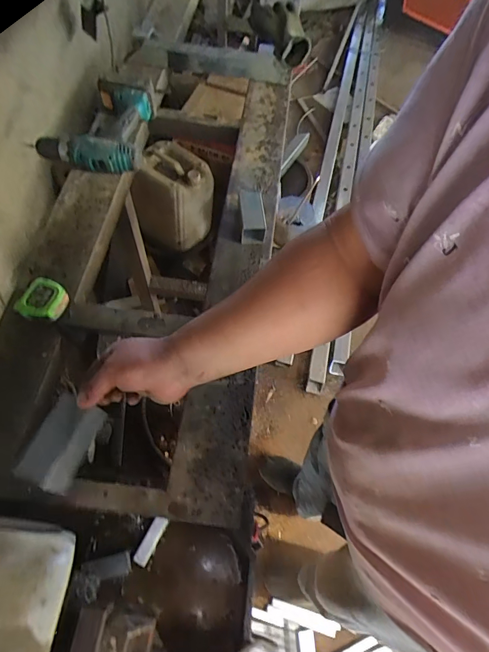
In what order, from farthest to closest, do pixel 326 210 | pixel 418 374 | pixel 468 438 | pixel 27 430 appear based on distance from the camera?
1. pixel 326 210
2. pixel 27 430
3. pixel 418 374
4. pixel 468 438

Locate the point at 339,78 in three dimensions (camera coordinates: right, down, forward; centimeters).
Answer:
(57.2, -149.4, 234.0)

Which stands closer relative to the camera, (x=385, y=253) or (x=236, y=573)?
(x=385, y=253)

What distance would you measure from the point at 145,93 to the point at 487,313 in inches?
28.66

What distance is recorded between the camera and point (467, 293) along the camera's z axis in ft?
0.713

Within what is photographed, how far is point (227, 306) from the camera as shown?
41.5cm

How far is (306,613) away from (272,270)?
1.110 metres

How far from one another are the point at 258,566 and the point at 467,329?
1.179 metres

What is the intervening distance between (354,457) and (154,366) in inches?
8.81

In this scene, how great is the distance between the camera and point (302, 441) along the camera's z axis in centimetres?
132.8

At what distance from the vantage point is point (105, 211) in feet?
2.216

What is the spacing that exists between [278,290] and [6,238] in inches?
52.15

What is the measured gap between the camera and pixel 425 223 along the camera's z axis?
0.837 feet

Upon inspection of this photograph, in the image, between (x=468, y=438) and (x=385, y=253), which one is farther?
(x=385, y=253)

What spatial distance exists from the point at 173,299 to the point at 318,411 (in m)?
0.652

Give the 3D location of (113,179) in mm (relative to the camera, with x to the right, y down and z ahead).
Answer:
(-241, -269, 711)

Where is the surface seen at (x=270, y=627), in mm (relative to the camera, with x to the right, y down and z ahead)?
(73, 833, 1071)

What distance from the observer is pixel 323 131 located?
2136 mm

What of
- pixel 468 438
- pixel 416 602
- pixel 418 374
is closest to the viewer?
pixel 468 438

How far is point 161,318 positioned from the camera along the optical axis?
59.8 cm

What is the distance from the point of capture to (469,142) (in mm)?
205

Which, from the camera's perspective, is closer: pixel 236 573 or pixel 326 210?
pixel 236 573

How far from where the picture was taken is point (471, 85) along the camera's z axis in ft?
0.655
